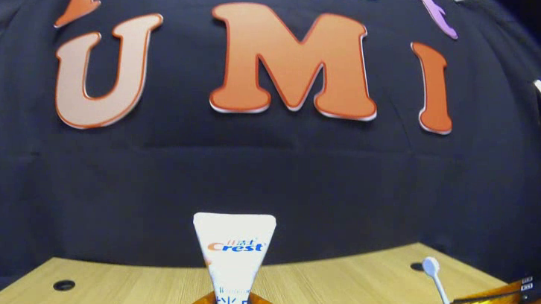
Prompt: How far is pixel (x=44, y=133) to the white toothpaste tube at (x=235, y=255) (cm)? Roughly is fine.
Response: 68

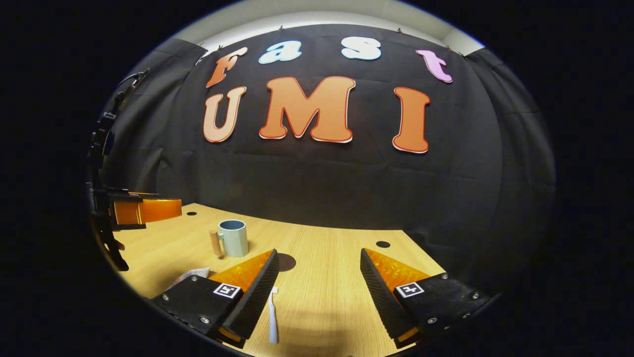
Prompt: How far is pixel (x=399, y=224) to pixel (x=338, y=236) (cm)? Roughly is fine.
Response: 26

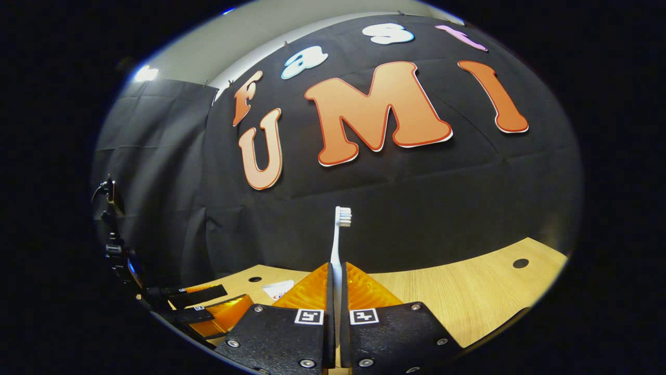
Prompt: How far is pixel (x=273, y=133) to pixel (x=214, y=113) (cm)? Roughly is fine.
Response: 63

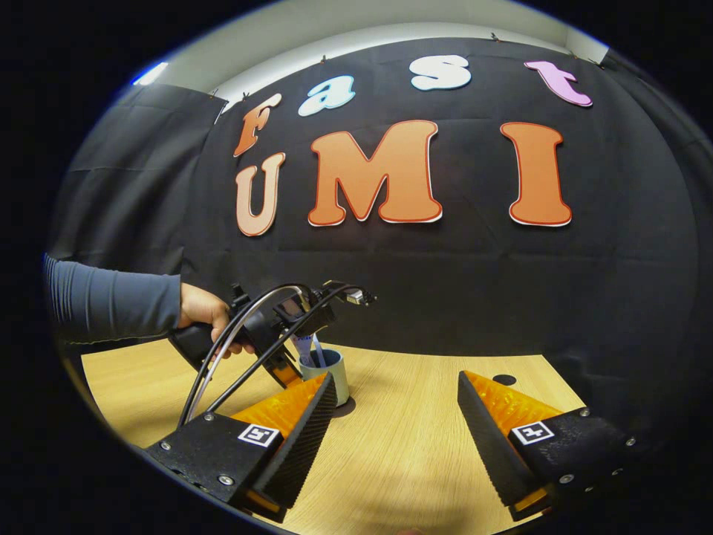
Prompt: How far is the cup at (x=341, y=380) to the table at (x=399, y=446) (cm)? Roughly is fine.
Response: 16

